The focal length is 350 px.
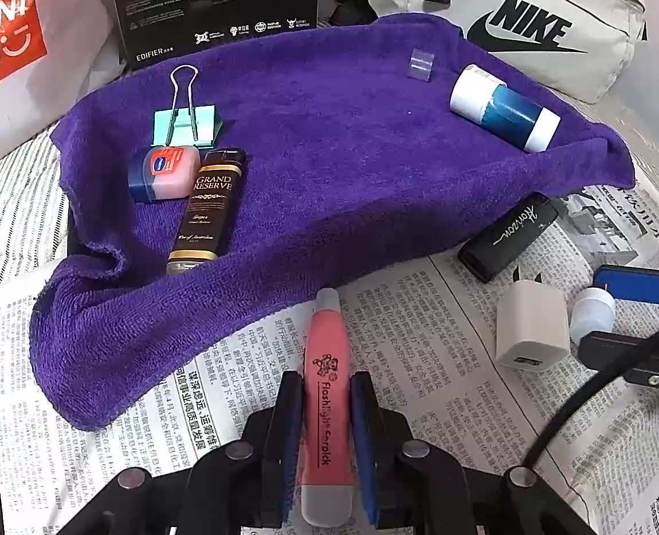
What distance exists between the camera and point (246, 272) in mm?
113

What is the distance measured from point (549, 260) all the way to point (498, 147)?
0.089m

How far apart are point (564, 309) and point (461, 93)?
0.164 meters

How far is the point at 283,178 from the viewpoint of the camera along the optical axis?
18.0cm

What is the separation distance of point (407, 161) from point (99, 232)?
0.541ft

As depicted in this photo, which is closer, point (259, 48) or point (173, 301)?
point (173, 301)

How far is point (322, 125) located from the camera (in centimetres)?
21.0

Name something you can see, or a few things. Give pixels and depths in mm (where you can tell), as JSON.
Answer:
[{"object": "black cable", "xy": [590, 389]}, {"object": "newspaper", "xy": [445, 411], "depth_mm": 119}, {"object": "binder clip", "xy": [185, 122], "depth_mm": 189}, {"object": "blue-white bottle", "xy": [505, 109], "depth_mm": 197}, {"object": "pink earpick pen", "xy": [328, 354], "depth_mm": 120}, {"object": "small clear cap", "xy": [420, 65]}]

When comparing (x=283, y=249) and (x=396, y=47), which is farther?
(x=396, y=47)

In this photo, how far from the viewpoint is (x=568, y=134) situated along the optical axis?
0.209m

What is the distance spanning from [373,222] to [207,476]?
3.85 inches

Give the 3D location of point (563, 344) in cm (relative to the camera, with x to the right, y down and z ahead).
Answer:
(9.0, 2.8, 11.0)

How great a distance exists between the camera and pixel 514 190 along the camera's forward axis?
0.506ft

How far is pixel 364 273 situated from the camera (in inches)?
5.78

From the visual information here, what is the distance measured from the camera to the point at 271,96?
23.2 centimetres

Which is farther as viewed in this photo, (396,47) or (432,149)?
(396,47)

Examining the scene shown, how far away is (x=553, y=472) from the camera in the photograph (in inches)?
3.94

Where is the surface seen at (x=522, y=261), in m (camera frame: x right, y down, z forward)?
(0.100, -0.005, 0.164)
